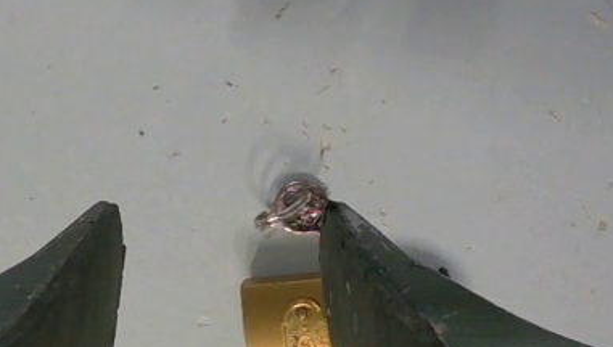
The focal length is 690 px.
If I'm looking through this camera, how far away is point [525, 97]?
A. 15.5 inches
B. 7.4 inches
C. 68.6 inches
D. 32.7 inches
B
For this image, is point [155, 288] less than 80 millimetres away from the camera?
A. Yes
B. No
B
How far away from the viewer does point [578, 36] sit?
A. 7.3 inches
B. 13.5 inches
A
